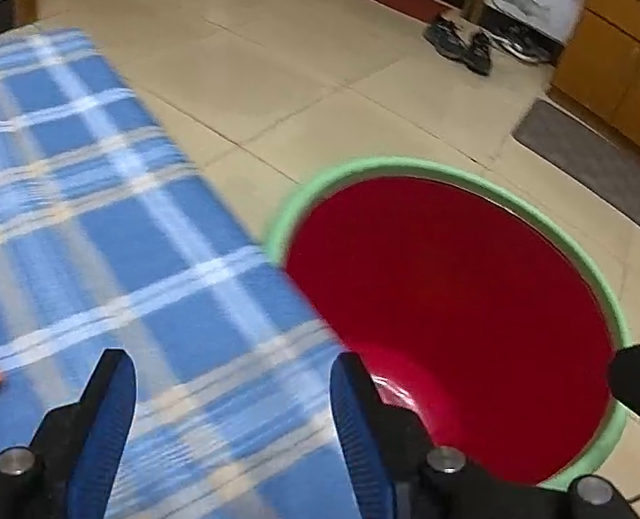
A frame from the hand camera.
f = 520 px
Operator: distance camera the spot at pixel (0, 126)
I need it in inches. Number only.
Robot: 10.0
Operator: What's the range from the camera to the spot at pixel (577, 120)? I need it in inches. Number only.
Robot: 71.2
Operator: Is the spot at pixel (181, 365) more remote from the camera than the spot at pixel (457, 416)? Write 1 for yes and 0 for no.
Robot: 0
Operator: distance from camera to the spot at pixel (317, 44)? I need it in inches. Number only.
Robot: 67.2
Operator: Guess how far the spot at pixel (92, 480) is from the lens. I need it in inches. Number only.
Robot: 3.1
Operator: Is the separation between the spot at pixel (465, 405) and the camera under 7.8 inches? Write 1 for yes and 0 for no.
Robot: 0
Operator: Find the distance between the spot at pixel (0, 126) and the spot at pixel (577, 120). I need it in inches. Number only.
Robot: 80.1
